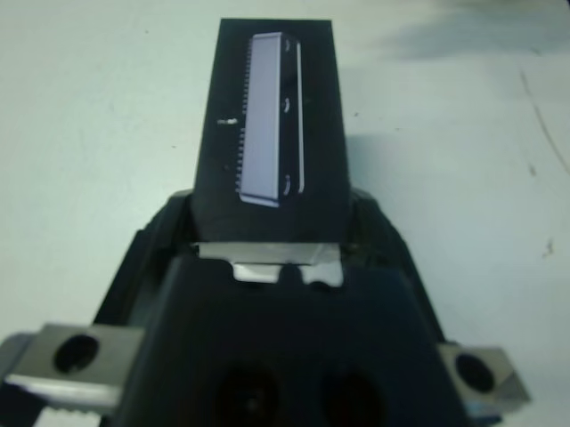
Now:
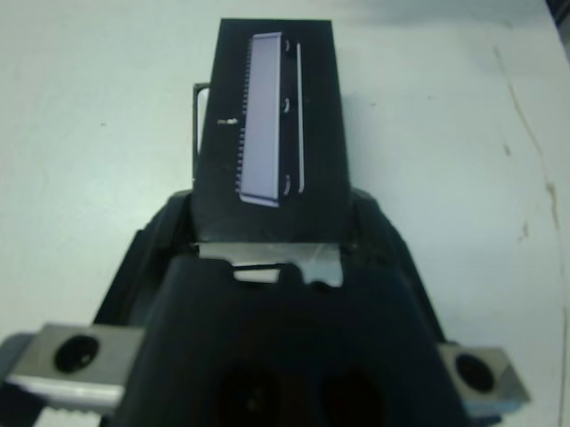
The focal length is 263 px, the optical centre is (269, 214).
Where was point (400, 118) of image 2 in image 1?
[422, 140]
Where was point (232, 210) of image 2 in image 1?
moved
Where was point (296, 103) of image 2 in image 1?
moved
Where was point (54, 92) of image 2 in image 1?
[139, 122]
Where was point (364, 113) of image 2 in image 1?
[388, 136]
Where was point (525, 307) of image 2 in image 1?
[547, 323]
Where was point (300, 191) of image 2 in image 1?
moved
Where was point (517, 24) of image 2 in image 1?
[545, 51]
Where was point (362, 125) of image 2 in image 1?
[386, 147]
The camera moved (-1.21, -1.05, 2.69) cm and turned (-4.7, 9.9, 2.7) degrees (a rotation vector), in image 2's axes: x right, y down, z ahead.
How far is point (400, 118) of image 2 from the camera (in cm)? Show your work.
Same point in image 1: (422, 140)
Lens distortion: small
Without the rotation = (422, 140) rotated by (4.7, -9.9, -2.7) degrees = (366, 117)
Shift in x = 366 - 400 = -34 px
Pixels from centre = 366 - 269 = 97 px
Depth = (focal length * move right - pixels from centre * move ahead) / shift = (263 * (-1.21) - 97 * 2.69) / (-34) = (-318.23 - 260.93) / (-34) = -579.16 / (-34) = 17.0 cm
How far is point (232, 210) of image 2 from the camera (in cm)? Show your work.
Same point in image 1: it moved, so can't triangulate
Depth by eye ≈ 9.3 cm
